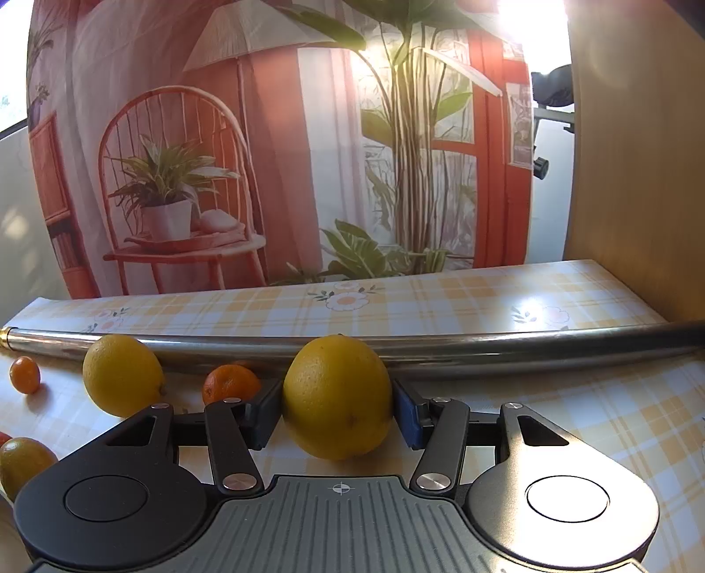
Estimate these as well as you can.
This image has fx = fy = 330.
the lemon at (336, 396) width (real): 4.2 cm
